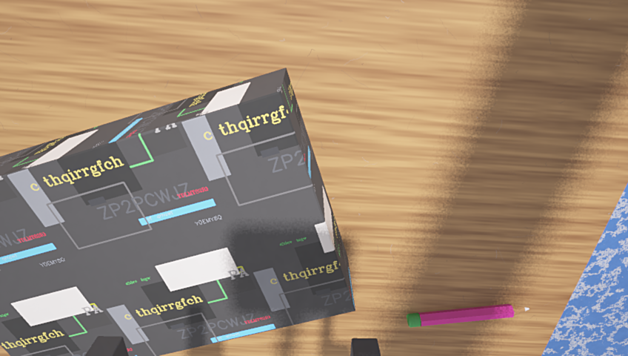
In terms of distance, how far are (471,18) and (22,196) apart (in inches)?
9.75

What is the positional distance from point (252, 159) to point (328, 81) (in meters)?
0.069

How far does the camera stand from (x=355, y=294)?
294 mm

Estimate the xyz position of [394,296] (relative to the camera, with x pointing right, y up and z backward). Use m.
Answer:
(0.061, -0.090, -0.296)

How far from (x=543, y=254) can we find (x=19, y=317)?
34.5 centimetres

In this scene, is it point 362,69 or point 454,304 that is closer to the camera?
point 362,69

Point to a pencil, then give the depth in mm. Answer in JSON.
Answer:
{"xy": [463, 314], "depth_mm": 295}

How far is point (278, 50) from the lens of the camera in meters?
0.213

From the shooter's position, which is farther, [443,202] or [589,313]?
[589,313]

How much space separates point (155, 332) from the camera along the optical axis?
23.7cm

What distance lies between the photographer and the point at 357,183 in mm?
251

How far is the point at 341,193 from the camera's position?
0.254 m

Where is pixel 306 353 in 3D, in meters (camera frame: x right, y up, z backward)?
(-0.006, -0.147, -0.324)

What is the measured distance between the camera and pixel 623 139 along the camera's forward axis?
0.787ft

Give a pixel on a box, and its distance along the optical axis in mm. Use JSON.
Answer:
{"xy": [170, 228], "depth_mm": 202}

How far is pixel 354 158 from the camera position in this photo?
0.243 metres

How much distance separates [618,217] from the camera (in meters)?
1.389

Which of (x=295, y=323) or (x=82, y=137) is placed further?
(x=295, y=323)

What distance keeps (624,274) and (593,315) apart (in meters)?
0.227
